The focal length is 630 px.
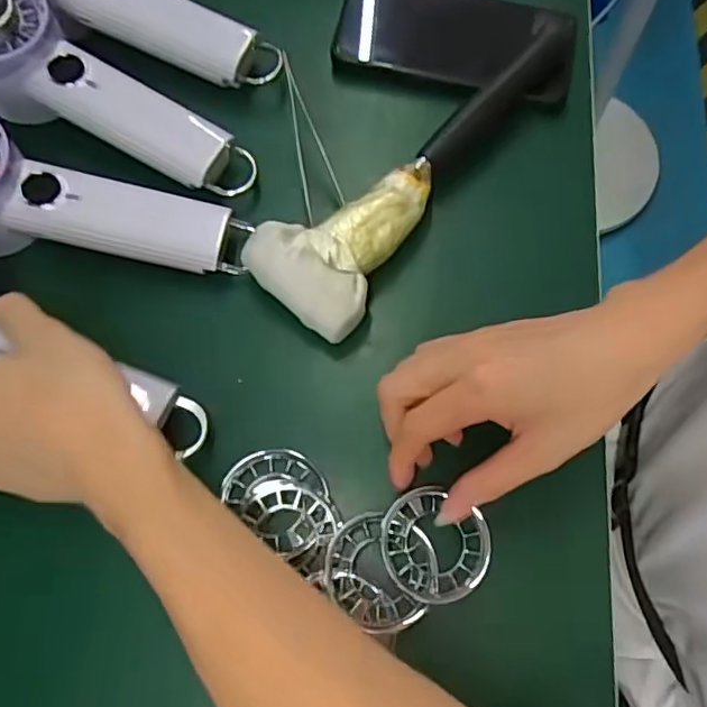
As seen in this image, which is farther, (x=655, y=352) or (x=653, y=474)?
(x=653, y=474)

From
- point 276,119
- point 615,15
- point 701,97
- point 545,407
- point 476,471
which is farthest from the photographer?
point 701,97

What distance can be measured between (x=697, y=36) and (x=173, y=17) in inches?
55.49

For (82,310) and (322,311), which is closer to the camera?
(322,311)

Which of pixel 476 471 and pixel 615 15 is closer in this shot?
pixel 476 471

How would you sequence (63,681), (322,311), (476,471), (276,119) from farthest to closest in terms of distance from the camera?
1. (63,681)
2. (276,119)
3. (322,311)
4. (476,471)

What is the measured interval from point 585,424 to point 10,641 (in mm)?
482

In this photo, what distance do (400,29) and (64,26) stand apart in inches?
8.32

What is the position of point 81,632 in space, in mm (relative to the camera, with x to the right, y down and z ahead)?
(-228, 237, 545)

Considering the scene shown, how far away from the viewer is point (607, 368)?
0.921 feet

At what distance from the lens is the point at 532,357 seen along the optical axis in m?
0.281

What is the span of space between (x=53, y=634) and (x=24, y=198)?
0.364 metres

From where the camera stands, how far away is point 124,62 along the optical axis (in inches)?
15.93

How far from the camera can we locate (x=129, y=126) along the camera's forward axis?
389 millimetres

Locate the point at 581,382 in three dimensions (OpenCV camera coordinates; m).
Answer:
(0.106, 0.013, 0.280)

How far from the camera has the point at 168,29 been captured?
420 mm

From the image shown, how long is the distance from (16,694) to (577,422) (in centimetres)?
48.5

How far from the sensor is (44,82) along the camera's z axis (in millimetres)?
388

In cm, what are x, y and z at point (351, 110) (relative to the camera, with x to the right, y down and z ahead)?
(0.1, -16.6, 43.9)

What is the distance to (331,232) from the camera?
1.140ft

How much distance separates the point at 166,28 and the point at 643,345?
35.2 cm

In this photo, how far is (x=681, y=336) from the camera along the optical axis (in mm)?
283

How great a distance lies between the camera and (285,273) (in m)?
0.349
